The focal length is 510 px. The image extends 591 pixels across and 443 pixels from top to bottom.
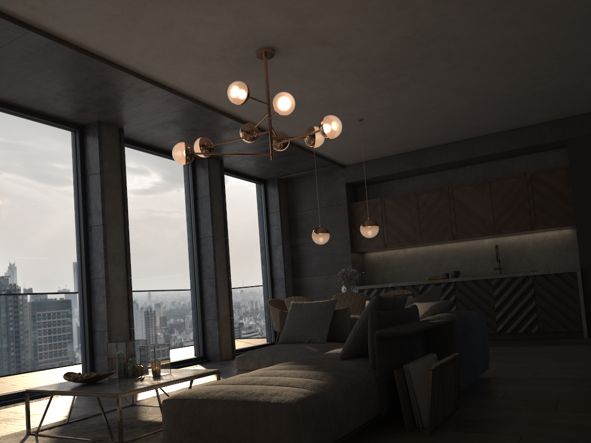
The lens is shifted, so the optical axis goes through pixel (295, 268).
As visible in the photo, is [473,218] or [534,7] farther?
[473,218]

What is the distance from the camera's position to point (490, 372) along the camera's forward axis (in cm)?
465

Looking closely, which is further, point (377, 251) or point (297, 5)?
point (377, 251)

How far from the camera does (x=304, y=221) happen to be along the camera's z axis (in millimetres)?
9210

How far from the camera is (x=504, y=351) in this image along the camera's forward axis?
609 cm

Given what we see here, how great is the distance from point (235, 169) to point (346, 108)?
2.74 metres

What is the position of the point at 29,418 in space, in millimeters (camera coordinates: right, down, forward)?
(-1792, 1012, 3430)

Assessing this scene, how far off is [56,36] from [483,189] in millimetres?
6073

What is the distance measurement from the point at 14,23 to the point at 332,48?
259 centimetres

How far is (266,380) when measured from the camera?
2.64 m

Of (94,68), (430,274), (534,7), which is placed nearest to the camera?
(534,7)

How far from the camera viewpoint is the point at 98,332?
226 inches

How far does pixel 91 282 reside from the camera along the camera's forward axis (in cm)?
583

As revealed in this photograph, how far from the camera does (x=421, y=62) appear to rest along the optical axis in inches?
199

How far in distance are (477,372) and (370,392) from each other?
62.2 inches

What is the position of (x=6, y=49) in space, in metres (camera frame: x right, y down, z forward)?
(-2.37, -1.79, 4.17)

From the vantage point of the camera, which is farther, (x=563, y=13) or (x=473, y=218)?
(x=473, y=218)

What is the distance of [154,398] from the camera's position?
447 centimetres

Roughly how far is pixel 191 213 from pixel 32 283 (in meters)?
2.72

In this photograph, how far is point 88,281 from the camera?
582 centimetres

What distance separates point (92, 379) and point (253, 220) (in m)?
5.74

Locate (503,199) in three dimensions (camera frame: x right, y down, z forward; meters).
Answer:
(3.11, -1.02, 7.63)

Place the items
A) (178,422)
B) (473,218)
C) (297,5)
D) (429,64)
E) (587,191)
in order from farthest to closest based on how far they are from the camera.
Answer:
1. (473,218)
2. (587,191)
3. (429,64)
4. (297,5)
5. (178,422)
